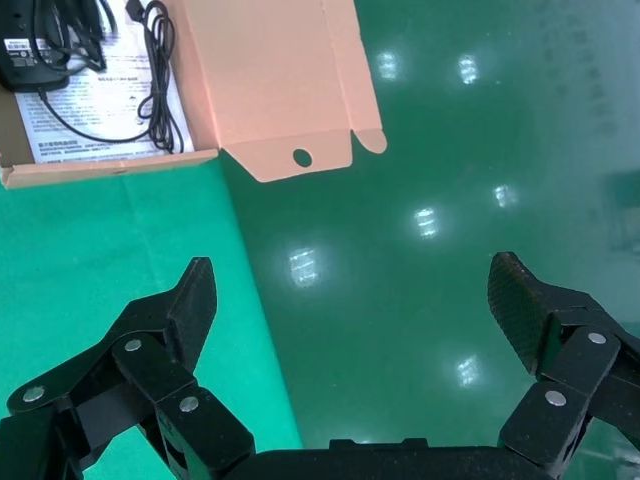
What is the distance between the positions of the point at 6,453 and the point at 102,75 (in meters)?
0.425

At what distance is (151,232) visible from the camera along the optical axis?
1.425 feet

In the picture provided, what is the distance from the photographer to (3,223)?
14.04 inches

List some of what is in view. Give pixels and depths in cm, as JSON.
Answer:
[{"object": "mouse", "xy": [16, 40], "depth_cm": 37.0}, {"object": "box", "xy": [97, 169], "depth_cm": 37.1}]

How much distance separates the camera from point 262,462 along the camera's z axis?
0.226ft

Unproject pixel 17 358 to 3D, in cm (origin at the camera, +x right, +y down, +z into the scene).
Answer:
(-24.5, 9.6, 35.1)

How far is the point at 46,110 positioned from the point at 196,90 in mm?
133

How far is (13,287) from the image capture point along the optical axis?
1.168 feet

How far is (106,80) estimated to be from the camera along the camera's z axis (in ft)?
1.383

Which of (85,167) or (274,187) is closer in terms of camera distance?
(85,167)

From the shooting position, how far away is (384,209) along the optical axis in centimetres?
66.9

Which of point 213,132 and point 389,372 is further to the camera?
point 389,372

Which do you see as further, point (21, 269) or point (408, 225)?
point (408, 225)

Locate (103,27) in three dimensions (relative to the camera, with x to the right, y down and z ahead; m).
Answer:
(-0.211, -0.207, 0.426)

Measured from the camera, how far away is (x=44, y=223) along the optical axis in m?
0.375

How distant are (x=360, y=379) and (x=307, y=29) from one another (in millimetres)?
448

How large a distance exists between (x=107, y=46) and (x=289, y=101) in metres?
0.184

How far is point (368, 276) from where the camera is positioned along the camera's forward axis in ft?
2.063
